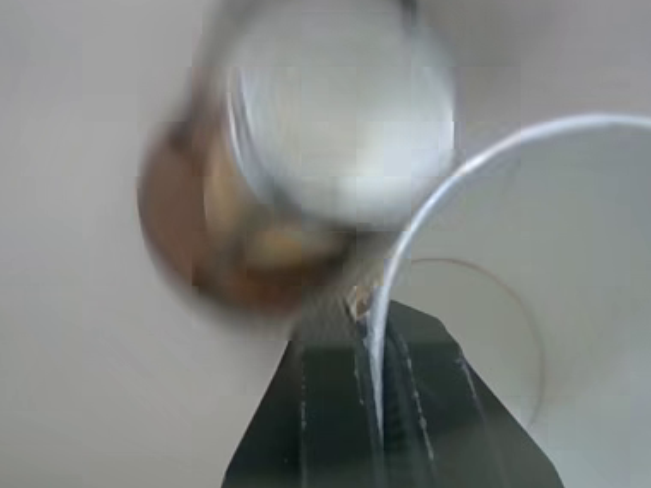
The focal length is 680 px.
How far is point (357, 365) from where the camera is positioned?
0.07 metres

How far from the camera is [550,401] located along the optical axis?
0.459 feet

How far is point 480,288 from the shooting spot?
0.15m

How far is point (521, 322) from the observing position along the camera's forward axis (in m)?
0.14

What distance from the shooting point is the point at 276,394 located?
0.07 meters

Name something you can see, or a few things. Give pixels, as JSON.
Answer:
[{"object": "holder", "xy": [302, 175]}]

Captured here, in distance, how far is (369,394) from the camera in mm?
68
